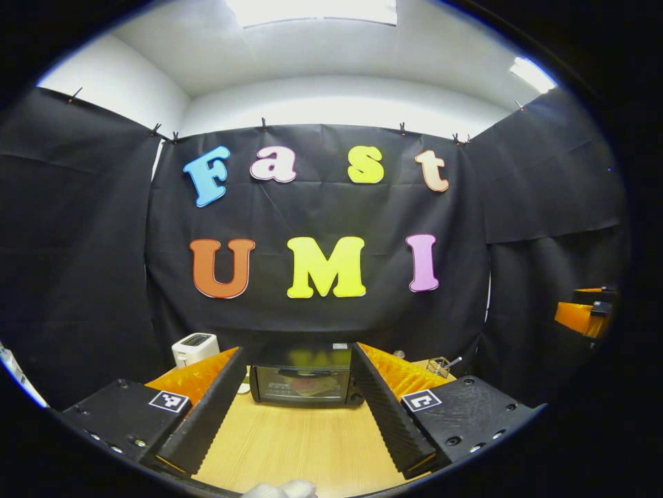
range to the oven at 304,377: 46.9 centimeters
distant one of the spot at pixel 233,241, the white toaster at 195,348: the spot at pixel 233,241
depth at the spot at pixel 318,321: 85.2 centimeters
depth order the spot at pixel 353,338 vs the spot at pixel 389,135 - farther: the spot at pixel 389,135
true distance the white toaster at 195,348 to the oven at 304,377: 39.3 centimeters
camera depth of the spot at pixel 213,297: 81.4 centimeters
